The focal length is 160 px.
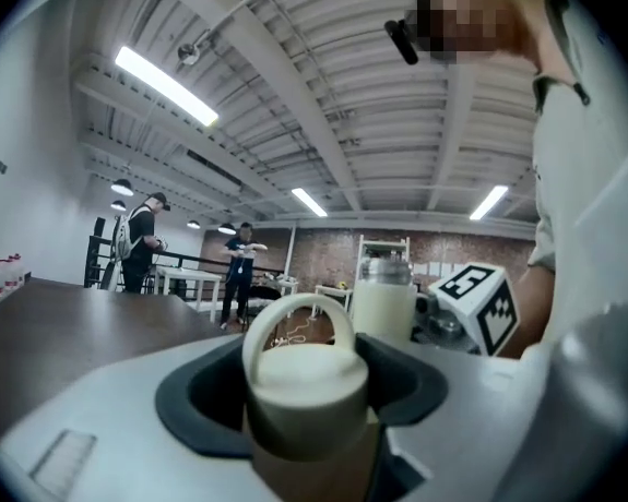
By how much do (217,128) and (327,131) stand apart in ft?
5.267

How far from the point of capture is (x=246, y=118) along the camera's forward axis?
1751mm

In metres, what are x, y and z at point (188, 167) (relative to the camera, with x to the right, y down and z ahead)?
(-2.291, -1.589, 2.382)

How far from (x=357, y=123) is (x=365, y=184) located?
1.457 metres

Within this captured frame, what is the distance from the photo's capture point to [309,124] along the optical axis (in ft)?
5.085

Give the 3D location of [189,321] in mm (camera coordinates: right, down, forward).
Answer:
(-477, 272, 501)

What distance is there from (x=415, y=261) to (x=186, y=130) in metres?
4.837

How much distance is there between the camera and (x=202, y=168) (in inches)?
97.50

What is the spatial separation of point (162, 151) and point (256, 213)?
10.007 ft

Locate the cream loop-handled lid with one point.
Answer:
(306, 389)

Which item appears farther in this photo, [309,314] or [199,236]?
[199,236]

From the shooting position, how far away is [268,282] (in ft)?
10.449

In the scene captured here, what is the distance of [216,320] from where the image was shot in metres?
2.218

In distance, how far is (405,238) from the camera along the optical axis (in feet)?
11.535

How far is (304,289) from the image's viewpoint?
4235mm

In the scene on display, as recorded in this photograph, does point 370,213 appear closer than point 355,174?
No

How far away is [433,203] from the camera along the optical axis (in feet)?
8.896

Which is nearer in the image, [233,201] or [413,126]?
[413,126]
